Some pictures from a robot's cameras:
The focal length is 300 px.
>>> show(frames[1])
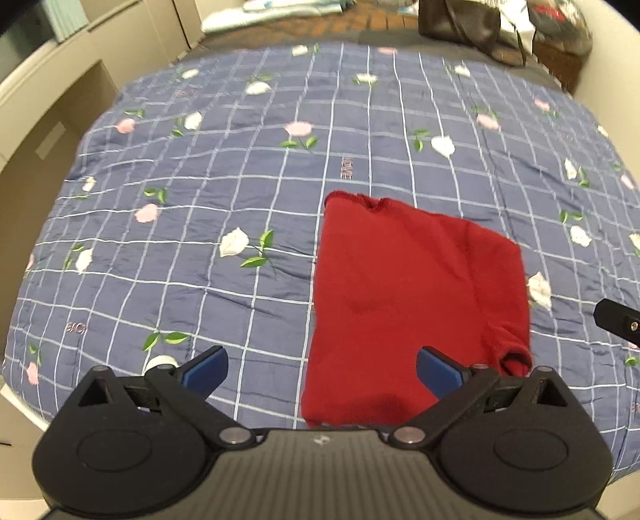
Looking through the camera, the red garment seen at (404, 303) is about thirty-three centimetres away.
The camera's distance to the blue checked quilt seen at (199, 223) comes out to forty-one centimetres.
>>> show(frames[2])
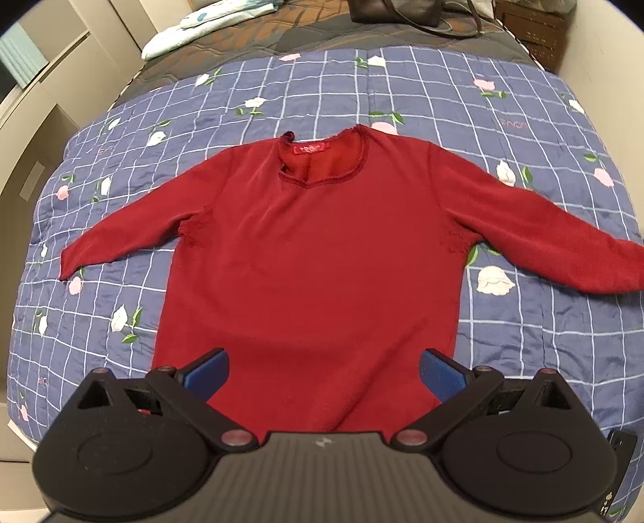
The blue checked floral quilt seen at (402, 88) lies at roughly forty-six centimetres from the camera.
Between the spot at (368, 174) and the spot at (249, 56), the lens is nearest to the spot at (368, 174).
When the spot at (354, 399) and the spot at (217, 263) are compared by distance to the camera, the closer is the spot at (354, 399).
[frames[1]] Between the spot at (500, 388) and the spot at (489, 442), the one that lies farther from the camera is the spot at (500, 388).
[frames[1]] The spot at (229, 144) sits forty-nine centimetres from the camera.
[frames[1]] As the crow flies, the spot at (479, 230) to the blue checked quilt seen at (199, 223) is thirty-nine centimetres.
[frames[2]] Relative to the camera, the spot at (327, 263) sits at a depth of thirty-six centimetres.
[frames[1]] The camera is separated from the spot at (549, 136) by forty-five centimetres.
